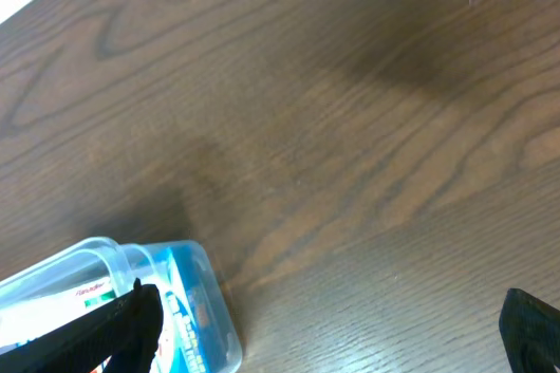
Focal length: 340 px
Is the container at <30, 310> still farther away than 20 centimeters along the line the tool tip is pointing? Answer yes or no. no
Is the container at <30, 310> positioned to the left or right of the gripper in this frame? Left, no doubt.
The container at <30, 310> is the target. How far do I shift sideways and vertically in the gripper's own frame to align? Shift 19.2 centimeters to the left and 8.9 centimeters down.
